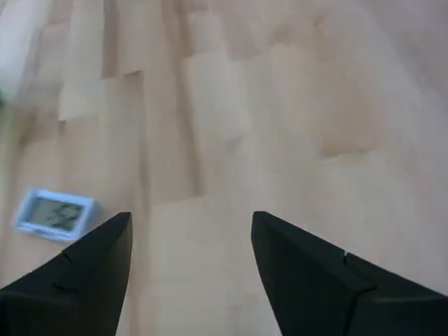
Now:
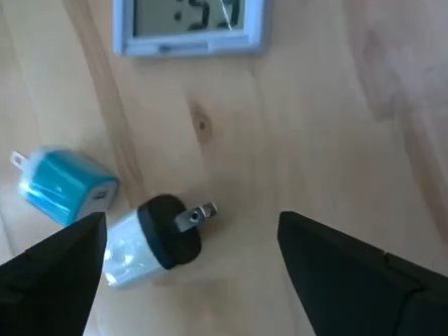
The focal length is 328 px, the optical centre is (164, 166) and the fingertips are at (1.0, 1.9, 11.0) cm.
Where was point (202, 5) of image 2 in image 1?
[61, 216]
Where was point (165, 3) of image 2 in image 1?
[46, 211]
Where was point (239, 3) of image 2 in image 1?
[76, 221]
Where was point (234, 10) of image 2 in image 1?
[73, 223]
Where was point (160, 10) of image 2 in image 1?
[43, 213]
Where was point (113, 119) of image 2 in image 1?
out of view
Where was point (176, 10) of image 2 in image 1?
[49, 215]
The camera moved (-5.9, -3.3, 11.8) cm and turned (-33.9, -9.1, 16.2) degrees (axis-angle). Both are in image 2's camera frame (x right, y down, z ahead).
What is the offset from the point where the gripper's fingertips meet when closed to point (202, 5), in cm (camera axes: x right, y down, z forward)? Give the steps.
Same point in image 1: (61, 216)
Lens distortion: small
Corrected for the turn = (61, 216) rotated by (33.9, 9.1, -16.2) degrees = (102, 37)
Parallax in x = 102 − 202 = -100 px
Pixels from centre = 102 − 164 = -62 px
Depth = (focal length × move right − pixels from centre × move ahead) / parallax = (328 × (-5.9) − (-62) × 11.8) / (-100) = (-1935.2 − (-731.6)) / (-100) = -1203.6 / (-100) = 12.0 cm
Right of the camera = (x − centre x) × depth / focal length = (202 − 164) × 12.0 / 328 = 1.4 cm
Down from the camera = (y − centre y) × depth / focal length = (5 − 166) × 12.0 / 328 = -5.9 cm
Offset = (right, down, depth) − fingertips = (1.4, -5.9, 12.0) − (1.0, 1.9, 11.0) = (0.4, -7.8, 1.0) cm
If I closed now, would that point be between the fingertips? no
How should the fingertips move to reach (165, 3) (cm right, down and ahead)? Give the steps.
Same point in image 1: (46, 211)
Lens distortion: small
Corrected for the turn = (46, 211) rotated by (33.9, 9.1, -16.2) degrees = (86, 37)
Parallax in x = 86 − 165 = -79 px
Pixels from centre = 86 − 164 = -78 px
Depth = (focal length × move right − pixels from centre × move ahead) / parallax = (328 × (-5.9) − (-78) × 11.8) / (-79) = (-1935.2 − (-920.4)) / (-79) = -1014.8 / (-79) = 12.8 cm
Right of the camera = (x − centre x) × depth / focal length = (165 − 164) × 12.8 / 328 = 0.0 cm
Down from the camera = (y − centre y) × depth / focal length = (3 − 166) × 12.8 / 328 = -6.4 cm
Offset = (right, down, depth) − fingertips = (0.0, -6.4, 12.8) − (1.0, 1.9, 11.0) = (-1.0, -8.3, 1.8) cm
If I closed now, would that point be between the fingertips? no
